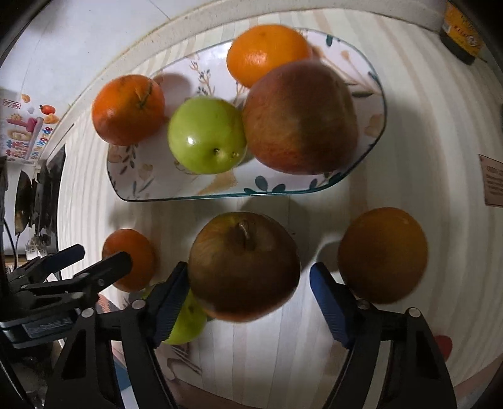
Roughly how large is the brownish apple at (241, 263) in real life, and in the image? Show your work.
True size: about 5.9 cm
Endpoints: (212, 218), (272, 312)
Size in pixels = sqrt((272 - 212)^2 + (312 - 218)^2) = 112 px
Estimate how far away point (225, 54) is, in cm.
14.1
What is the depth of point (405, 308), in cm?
9.9
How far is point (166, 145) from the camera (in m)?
0.169
